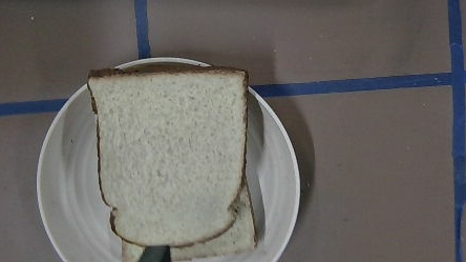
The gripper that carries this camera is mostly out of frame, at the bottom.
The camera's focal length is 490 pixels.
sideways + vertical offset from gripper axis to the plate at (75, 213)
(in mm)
Left: 176 mm, down: 75 mm
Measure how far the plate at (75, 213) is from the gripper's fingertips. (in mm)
Around 291 mm
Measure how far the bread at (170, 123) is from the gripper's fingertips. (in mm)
Around 206 mm
